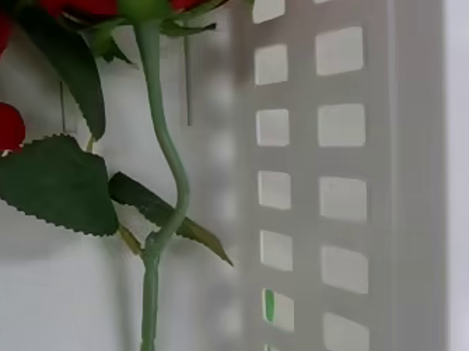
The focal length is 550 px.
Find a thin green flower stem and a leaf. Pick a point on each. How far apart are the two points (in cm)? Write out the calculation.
Thin green flower stem: at (149, 38), depth: about 17.3 cm
Leaf: at (58, 181), depth: about 17.3 cm
Offset in the image plane: about 5.3 cm
Depth offset = 17.3 - 17.3 = 0.0 cm
Total distance = sqrt(offset in the image plane^2 + depth offset^2) = sqrt(5.3^2 + 0.0^2) = 5.3 cm
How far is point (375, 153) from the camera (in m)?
0.18
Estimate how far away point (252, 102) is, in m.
0.23
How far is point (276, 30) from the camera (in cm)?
21.3
